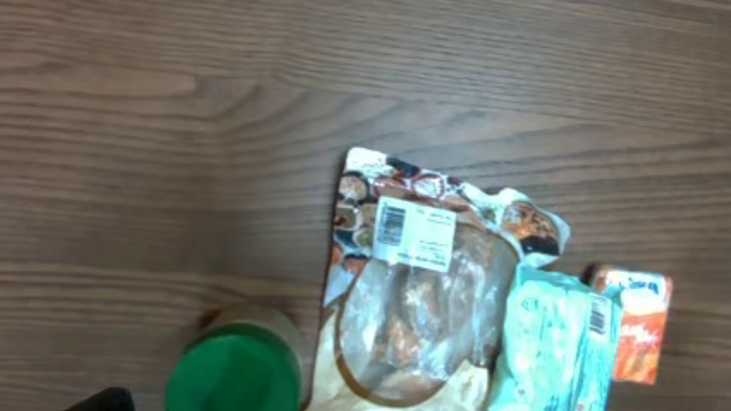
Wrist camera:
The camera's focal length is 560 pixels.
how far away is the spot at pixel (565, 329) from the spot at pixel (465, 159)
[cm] 12.9 cm
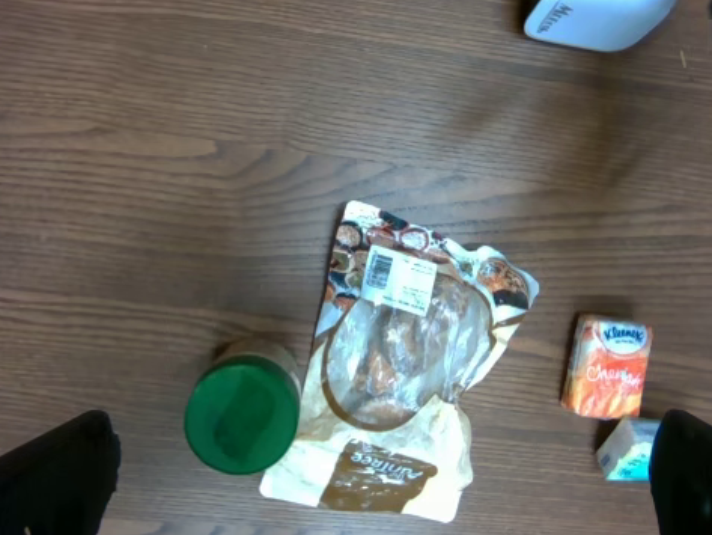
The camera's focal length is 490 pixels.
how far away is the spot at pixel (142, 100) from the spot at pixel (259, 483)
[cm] 29.5 cm
